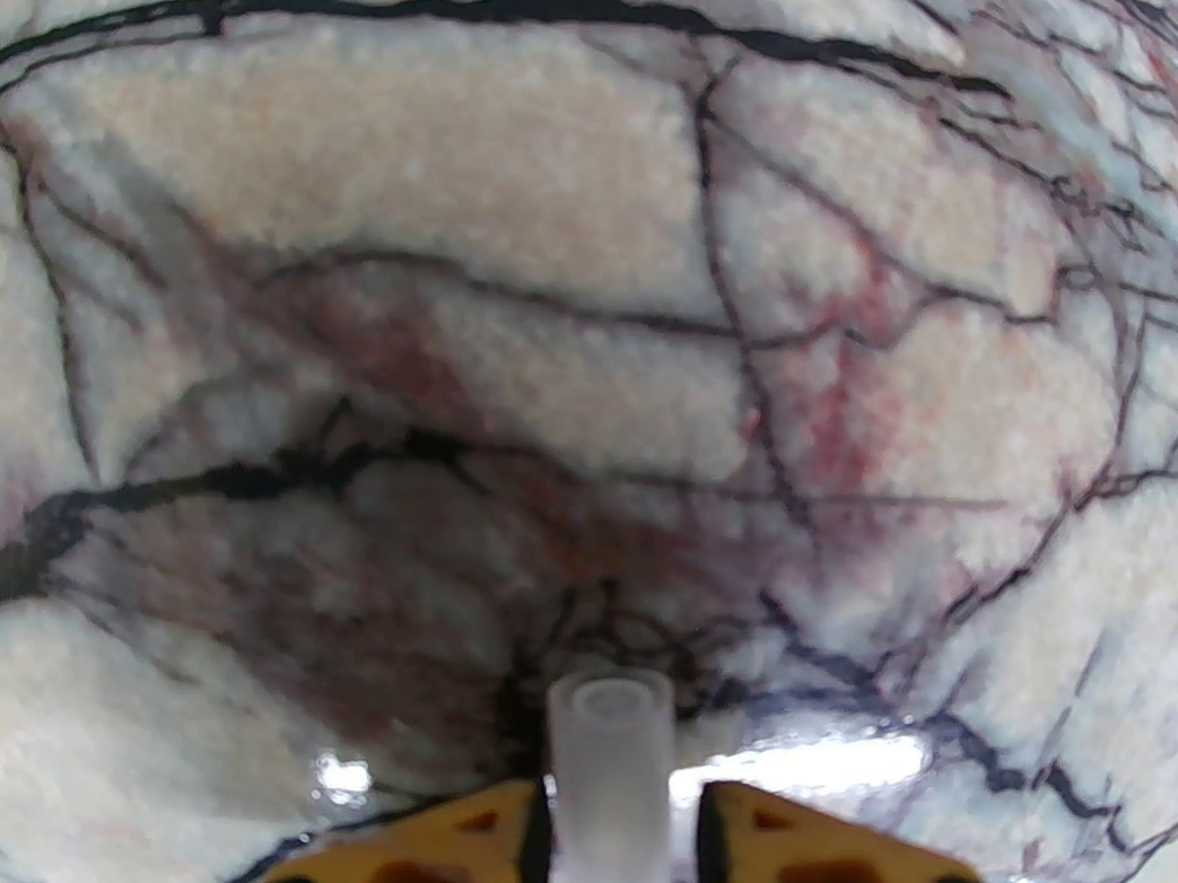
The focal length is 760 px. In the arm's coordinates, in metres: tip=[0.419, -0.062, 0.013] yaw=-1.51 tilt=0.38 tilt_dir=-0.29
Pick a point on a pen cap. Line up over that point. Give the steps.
Pen cap: at (609, 785)
Going straight down, the gripper lands at: (587, 784)
Gap right in the image ≈ 0.002 m
Gap up in the image ≈ 0.002 m
Image right, in the arm's axes = (cos(yaw), sin(yaw)) = (cos(-1.51), sin(-1.51)) = (0.061, -0.998)
Image up, in the arm's axes = (-sin(yaw), cos(yaw)) = (0.998, 0.061)
Move = gap right * image right + gap up * image up = 0.002 * (0.061, -0.998) + 0.002 * (0.998, 0.061) = (0.002, -0.002) m
Target = tip + move = (0.419, -0.062) + (0.002, -0.002) = (0.421, -0.064) m
Distance to move = sqrt(0.002^2 + (-0.002)^2) = 0.003 m
Lined up to begin with (within 0.02 m)? 0.003 < 0.02, so yes
